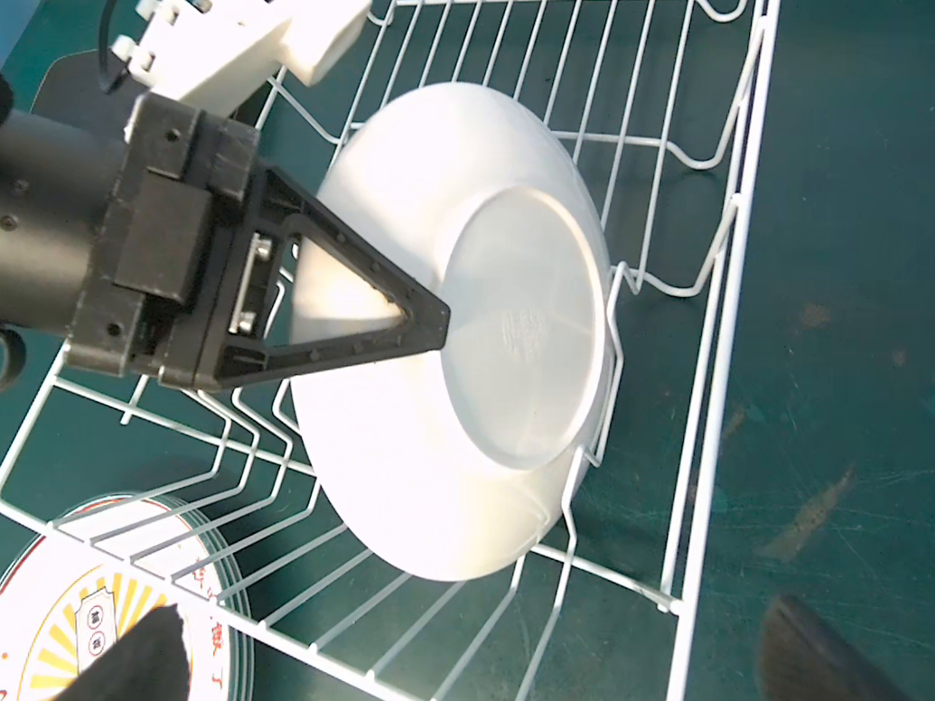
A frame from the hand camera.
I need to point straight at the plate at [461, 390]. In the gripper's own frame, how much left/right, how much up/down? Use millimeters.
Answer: Go 3 mm to the right and 51 mm down.
